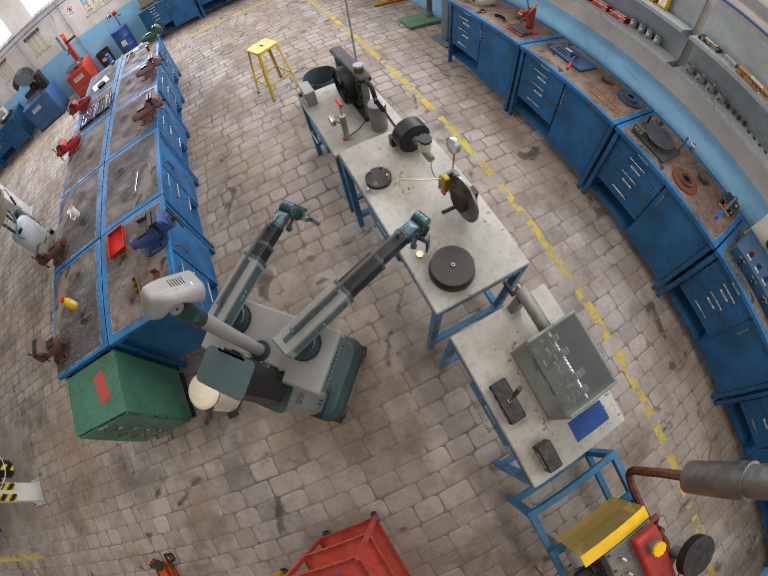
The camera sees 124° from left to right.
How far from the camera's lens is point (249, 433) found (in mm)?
2274

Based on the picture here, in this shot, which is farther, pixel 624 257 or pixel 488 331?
pixel 624 257

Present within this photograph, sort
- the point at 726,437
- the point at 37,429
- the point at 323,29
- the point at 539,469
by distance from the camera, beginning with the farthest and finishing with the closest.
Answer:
the point at 323,29, the point at 37,429, the point at 726,437, the point at 539,469

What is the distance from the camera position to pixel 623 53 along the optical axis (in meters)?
2.02

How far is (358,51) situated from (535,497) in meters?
4.95

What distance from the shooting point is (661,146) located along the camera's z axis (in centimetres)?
181.1

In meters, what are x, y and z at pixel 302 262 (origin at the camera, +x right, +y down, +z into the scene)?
(-0.640, -0.200, 2.733)

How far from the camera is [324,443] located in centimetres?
222.0

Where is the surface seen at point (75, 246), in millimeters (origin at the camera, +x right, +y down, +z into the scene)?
(-2416, -325, 2028)

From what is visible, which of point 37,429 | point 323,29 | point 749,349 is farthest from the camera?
point 323,29

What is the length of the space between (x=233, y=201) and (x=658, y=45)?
3838mm

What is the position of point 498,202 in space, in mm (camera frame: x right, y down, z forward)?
(951, -710, 2787)

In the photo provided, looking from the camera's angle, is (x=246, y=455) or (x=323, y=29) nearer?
(x=246, y=455)

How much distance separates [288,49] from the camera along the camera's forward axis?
3.99 metres

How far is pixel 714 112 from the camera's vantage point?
1536mm

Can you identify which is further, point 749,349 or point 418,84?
point 418,84

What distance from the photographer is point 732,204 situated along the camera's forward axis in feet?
5.29

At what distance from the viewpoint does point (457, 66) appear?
352.5cm

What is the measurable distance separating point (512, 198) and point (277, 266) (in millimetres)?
2016

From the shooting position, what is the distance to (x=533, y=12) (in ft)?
7.48

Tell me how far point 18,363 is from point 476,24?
647.5cm

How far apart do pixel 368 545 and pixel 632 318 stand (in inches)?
97.08

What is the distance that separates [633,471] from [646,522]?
11.34 inches
